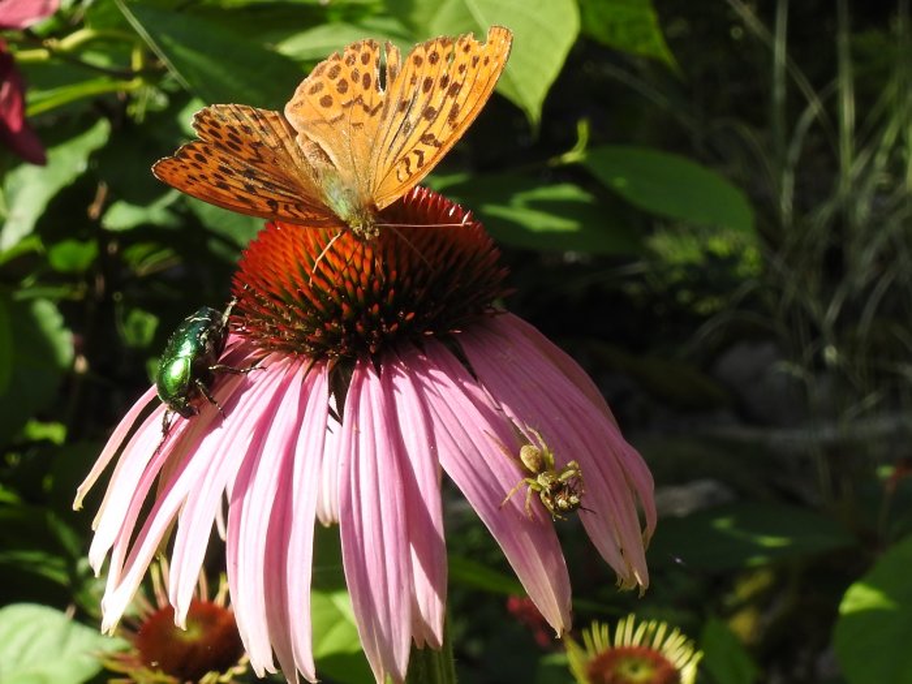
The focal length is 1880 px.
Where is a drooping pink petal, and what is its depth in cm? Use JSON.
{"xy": [375, 525], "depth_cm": 28.1}
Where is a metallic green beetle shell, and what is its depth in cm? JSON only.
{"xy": [192, 360], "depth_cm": 31.0}
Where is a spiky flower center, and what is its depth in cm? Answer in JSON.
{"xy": [366, 282], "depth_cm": 31.8}
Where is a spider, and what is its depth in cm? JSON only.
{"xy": [547, 480], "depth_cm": 28.5}
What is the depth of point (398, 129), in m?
0.303
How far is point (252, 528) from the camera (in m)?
0.287
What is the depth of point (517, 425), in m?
0.299
